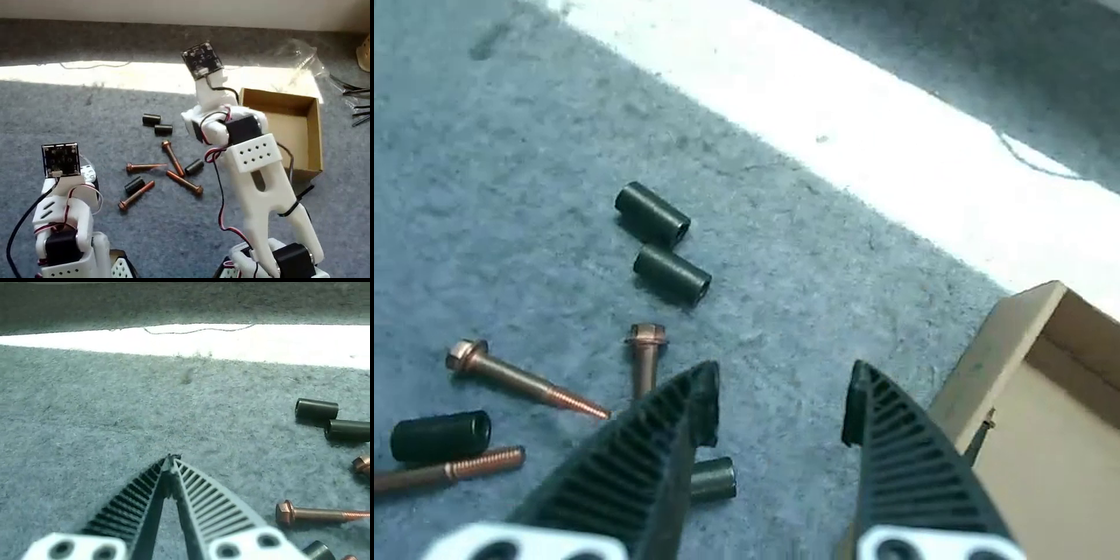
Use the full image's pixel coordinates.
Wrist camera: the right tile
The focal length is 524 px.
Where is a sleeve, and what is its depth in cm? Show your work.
Pixel: (711, 479)
Edges: (714, 459), (714, 499)
Size in pixels = 499 - 459 = 40 px
True size ≈ 1.7 cm
Distance = focal length · true size / size in pixels = 524 · 1.7 / 40 = 22.3 cm
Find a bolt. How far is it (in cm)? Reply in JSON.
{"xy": [646, 355], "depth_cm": 24.1}
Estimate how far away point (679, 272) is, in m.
0.248
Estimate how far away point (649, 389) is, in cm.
24.1
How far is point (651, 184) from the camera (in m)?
0.274
